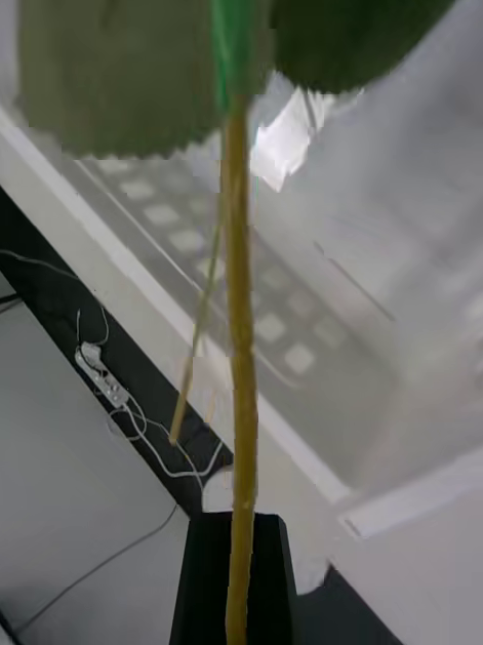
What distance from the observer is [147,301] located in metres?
0.403

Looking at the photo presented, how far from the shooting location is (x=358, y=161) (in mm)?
240

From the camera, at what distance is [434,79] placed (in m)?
0.208

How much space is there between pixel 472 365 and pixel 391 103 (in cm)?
14.9

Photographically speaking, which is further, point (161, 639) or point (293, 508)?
point (161, 639)

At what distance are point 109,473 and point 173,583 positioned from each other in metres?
0.505

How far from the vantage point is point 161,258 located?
23.2 cm

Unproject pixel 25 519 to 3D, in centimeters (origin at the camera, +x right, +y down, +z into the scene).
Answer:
(-78.3, 71.4, 143.3)

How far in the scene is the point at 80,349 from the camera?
1.805 m

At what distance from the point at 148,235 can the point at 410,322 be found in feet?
0.558

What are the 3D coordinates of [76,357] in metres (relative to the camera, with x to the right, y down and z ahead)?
(-0.761, 0.161, 1.845)

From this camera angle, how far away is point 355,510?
186 mm

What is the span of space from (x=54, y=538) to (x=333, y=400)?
1603 mm

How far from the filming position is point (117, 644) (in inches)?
53.26

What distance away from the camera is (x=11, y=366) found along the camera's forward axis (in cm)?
174.5

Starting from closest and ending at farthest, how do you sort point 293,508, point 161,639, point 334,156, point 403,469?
point 403,469, point 334,156, point 293,508, point 161,639

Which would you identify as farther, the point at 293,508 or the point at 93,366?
the point at 93,366

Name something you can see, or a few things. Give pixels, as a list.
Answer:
- yellow-green stem [238, 335]
